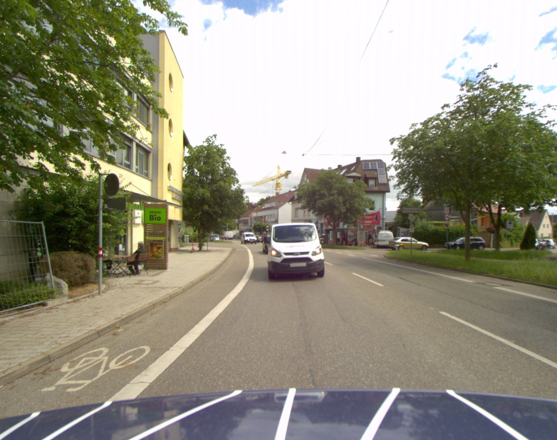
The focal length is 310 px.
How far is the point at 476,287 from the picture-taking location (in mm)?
9391

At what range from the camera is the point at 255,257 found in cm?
2150

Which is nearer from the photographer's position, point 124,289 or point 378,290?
point 378,290

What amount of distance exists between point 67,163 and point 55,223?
6.40 feet

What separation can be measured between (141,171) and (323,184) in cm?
2058

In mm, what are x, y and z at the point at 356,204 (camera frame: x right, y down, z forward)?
(8634, -1597, 33376)

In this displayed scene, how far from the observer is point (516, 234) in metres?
38.5

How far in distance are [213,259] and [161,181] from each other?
6.32 m

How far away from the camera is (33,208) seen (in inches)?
365

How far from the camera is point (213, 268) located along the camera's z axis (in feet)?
49.4

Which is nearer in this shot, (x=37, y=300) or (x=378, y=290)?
(x=37, y=300)

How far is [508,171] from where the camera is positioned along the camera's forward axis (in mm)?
13852

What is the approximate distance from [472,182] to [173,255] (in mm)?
20251

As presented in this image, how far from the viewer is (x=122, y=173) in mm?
16939

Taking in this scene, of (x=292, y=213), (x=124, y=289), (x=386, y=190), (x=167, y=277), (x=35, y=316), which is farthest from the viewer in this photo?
(x=292, y=213)

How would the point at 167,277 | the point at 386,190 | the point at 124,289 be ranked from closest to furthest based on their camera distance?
the point at 124,289
the point at 167,277
the point at 386,190

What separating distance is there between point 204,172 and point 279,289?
19.8 metres

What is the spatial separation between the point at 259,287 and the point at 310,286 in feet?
5.33

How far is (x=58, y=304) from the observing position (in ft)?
24.3

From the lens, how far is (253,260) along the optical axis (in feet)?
63.2

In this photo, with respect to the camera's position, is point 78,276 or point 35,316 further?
point 78,276

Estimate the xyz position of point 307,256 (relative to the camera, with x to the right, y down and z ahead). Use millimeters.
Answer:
(1006, 1252, 10379)

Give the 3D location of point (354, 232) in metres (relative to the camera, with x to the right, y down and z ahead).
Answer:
(10.40, 1.70, 41.06)
